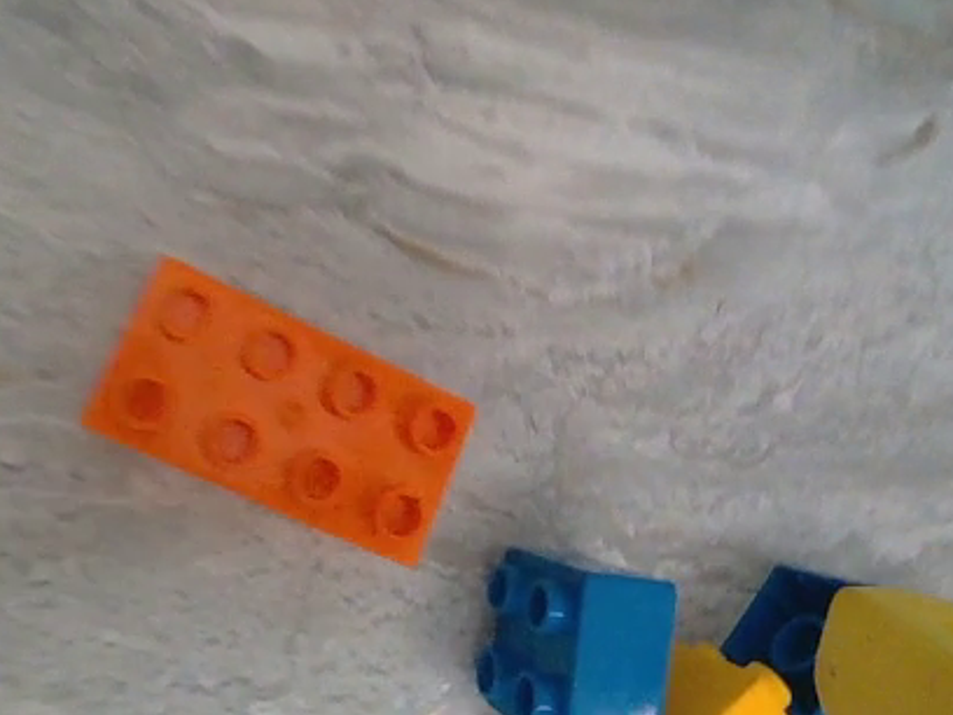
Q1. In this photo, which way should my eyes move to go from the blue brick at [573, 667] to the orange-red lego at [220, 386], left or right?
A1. Left.

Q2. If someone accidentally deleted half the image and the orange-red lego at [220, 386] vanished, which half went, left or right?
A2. Left.

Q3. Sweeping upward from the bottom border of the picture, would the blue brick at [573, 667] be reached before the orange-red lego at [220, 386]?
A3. Yes.

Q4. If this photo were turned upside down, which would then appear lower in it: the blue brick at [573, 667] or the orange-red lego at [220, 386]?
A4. The orange-red lego.

